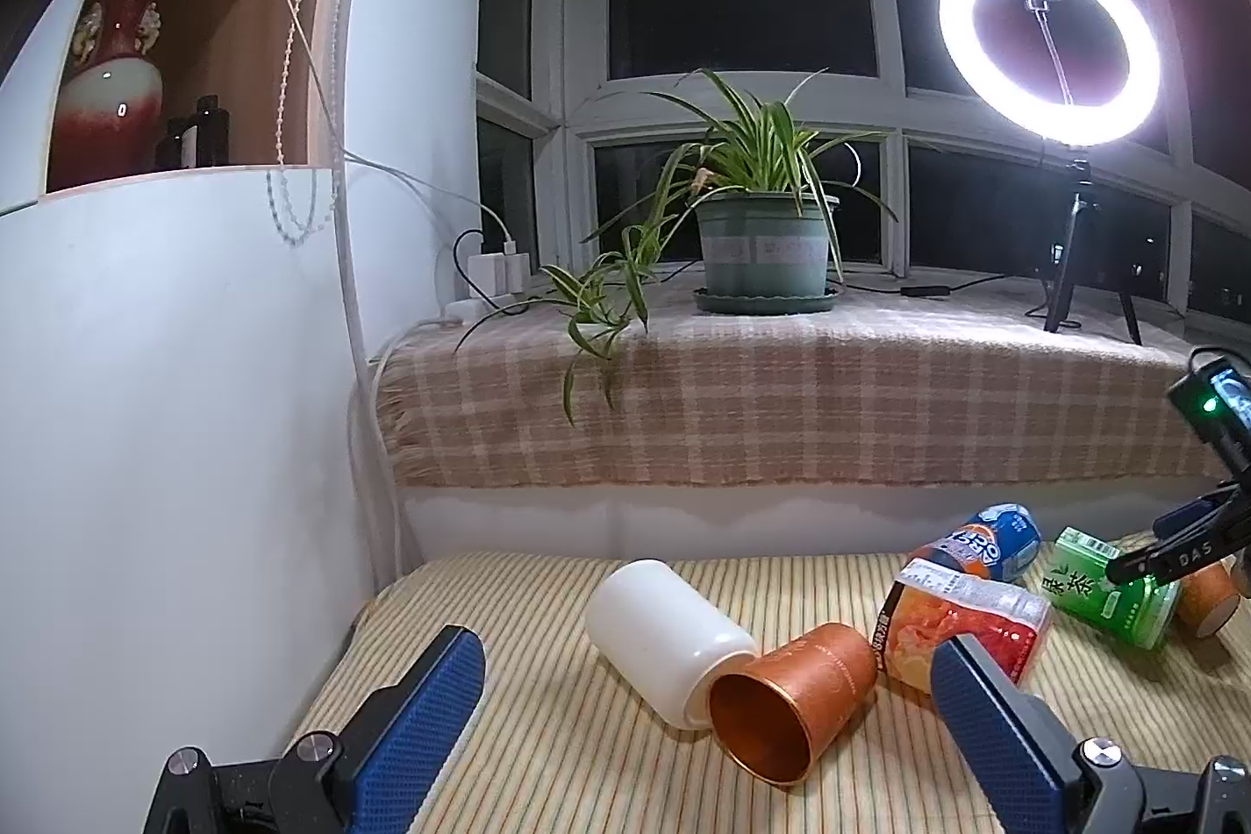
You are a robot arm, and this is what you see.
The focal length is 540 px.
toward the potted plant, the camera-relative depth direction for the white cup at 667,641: farther
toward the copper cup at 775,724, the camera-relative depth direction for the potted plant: closer
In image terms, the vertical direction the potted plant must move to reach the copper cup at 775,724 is down.
